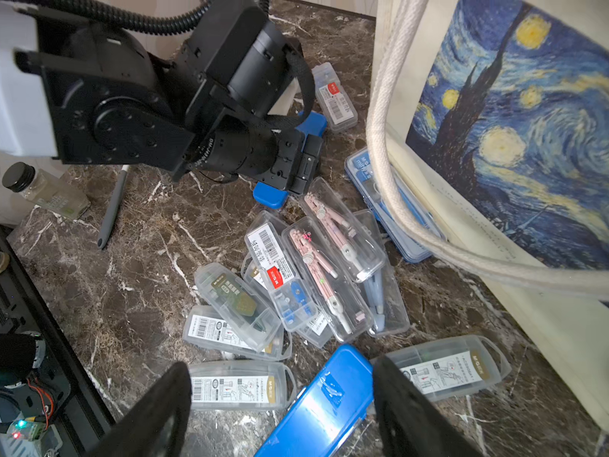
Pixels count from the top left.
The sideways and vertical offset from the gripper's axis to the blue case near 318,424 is 3.6 cm right and 18.3 cm down.
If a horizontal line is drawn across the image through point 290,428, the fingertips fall above it.
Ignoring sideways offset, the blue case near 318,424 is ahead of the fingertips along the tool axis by 8.0 cm.
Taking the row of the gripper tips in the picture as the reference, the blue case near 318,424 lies below it.
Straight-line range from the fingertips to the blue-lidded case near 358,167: 30.4 cm.
